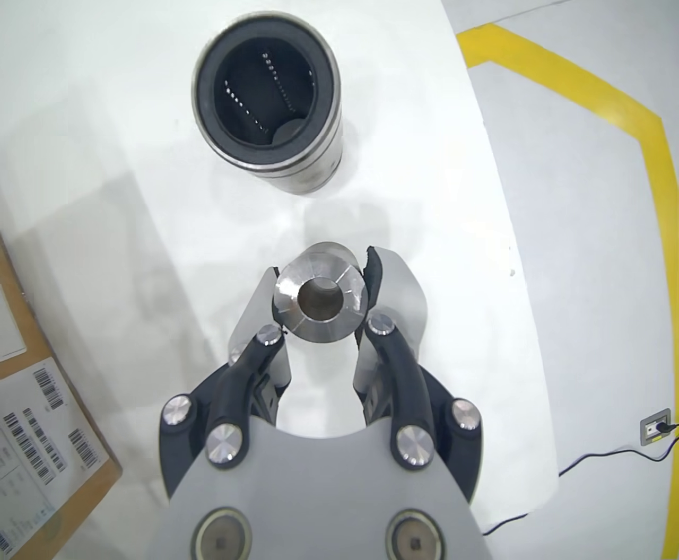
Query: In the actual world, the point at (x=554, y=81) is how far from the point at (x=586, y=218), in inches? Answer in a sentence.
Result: The point at (x=586, y=218) lies at a distance from the point at (x=554, y=81) of about 15.5 inches.
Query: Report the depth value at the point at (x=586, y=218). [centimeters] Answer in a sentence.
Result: The z-distance from the camera to the point at (x=586, y=218) is 66.1 centimeters.
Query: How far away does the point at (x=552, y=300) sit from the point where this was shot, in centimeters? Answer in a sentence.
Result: The distance from the camera to the point at (x=552, y=300) is 71.0 centimeters.
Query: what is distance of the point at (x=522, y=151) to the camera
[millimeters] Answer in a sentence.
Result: In this image, the depth of the point at (x=522, y=151) is roughly 657 millimeters.
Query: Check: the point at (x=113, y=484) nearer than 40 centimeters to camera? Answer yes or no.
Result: Yes.
